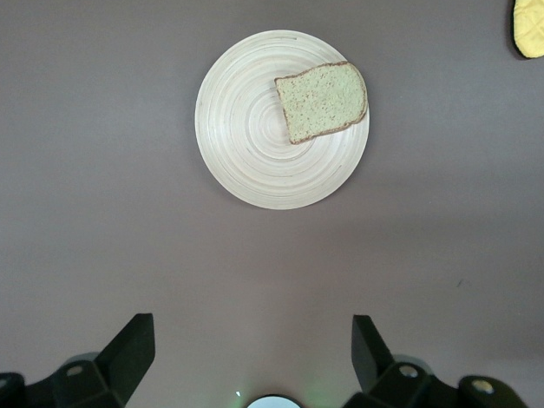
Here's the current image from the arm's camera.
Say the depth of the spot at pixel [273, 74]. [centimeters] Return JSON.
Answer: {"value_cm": 59.4}
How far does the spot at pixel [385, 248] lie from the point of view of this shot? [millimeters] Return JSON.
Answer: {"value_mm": 661}
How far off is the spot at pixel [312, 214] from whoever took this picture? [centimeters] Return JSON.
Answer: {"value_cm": 65.8}
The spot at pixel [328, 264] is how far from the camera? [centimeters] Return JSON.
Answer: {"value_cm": 67.3}
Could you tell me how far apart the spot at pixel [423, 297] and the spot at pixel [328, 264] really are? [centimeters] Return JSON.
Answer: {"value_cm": 20.7}
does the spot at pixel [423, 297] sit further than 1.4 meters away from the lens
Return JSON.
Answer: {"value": false}
